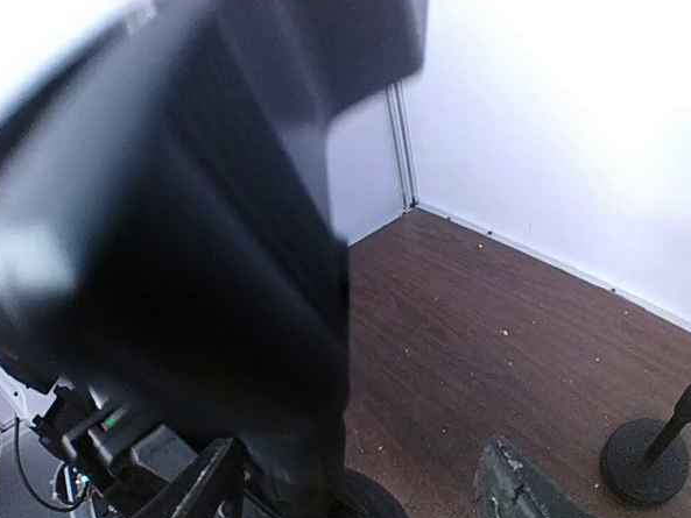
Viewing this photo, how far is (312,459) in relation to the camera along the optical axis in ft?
0.277

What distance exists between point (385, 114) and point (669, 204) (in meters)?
0.569

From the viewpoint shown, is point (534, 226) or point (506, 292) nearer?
point (506, 292)

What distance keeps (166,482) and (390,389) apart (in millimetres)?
406

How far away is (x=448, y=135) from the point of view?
0.715 metres

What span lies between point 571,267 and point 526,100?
28.5 centimetres

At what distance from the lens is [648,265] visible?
1.564 ft

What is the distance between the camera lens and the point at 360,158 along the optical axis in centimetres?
79.2

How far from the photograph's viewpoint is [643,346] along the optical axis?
0.428 m

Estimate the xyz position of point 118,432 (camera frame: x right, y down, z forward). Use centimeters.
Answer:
(-8.5, 6.5, 12.1)

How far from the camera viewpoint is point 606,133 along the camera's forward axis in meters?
0.450

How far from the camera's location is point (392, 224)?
811 millimetres

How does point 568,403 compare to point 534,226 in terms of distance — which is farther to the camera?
point 534,226

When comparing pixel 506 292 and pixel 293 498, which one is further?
pixel 506 292

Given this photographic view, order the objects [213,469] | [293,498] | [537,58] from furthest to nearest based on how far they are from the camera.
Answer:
[537,58] > [293,498] > [213,469]

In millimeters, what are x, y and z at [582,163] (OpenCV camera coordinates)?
(353, -141, 507)

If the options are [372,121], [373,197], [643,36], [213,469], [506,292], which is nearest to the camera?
[213,469]

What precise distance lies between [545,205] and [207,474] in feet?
2.154

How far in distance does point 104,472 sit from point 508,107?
66.4 centimetres

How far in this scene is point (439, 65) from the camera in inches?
25.14

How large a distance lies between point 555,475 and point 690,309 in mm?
348

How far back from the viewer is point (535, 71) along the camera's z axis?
496 mm

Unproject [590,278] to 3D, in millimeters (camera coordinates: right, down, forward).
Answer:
(400, 35, 563)
